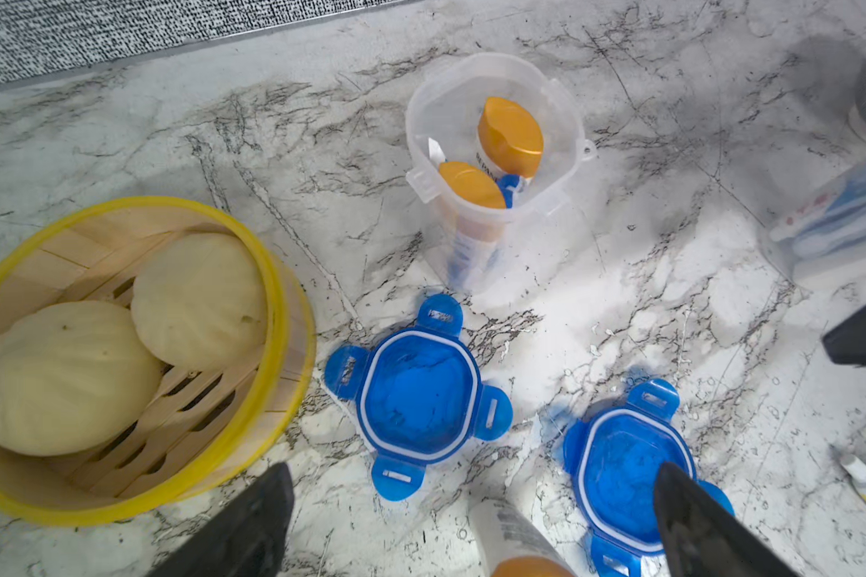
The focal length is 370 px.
Question: Can you tell how far the lid at <509, 129> is from the camera, in inches? Round it.
Answer: roughly 7 in

Question: How far is the lid at <509, 129> laterally from where the fingertips are, in inches? Round it.
Answer: right: 1 in

